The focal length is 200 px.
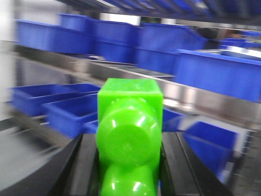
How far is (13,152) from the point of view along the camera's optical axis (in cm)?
149.1

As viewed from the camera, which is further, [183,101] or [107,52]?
[107,52]

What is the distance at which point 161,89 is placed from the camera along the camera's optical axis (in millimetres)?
948

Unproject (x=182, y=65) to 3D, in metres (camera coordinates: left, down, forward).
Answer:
(-0.257, -0.109, 0.923)

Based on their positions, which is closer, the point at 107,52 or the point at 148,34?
the point at 148,34

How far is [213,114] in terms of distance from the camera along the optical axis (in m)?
0.84

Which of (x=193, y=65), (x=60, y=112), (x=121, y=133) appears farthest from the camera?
(x=60, y=112)

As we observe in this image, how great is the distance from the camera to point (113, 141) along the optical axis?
3.63 inches

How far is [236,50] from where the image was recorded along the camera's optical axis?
2.955 ft

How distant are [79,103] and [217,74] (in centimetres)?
111.7

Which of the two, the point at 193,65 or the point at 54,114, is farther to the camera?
the point at 54,114

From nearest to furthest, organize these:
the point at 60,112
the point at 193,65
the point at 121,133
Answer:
1. the point at 121,133
2. the point at 193,65
3. the point at 60,112

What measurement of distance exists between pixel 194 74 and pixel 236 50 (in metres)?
0.21

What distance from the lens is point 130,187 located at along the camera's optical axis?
0.09 metres

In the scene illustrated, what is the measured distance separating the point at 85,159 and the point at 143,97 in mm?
40

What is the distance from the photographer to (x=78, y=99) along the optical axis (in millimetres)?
1634

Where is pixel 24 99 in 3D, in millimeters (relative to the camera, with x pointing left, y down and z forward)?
(745, 77, 1495)

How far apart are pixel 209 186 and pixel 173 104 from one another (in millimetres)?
836

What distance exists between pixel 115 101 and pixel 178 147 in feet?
0.12

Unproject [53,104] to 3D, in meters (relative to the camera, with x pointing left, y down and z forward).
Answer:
(0.548, 0.120, 1.542)

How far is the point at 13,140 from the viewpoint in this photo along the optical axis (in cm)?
157.4

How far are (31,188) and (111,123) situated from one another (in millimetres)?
38

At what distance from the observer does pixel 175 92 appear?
0.91m
